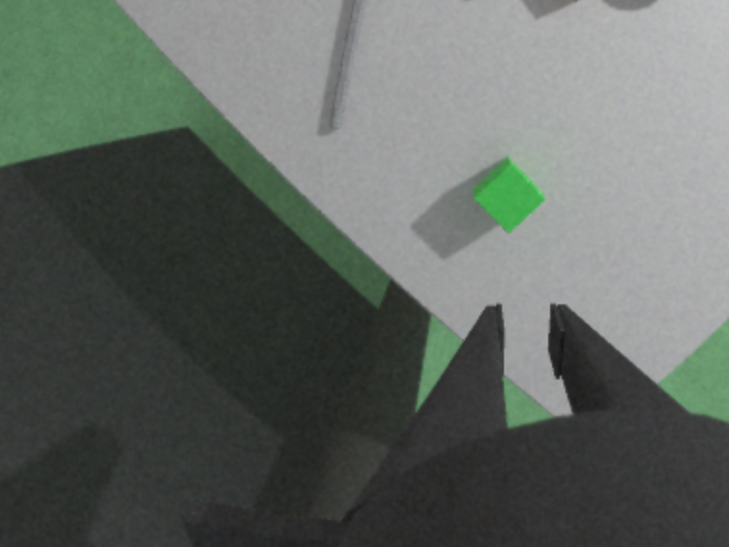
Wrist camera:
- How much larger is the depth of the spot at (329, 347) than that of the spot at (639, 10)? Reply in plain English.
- 0.654 meters farther.
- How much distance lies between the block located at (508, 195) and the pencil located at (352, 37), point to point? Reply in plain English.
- Roughly 0.126 meters in a straight line.
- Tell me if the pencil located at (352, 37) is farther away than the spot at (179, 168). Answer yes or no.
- No.
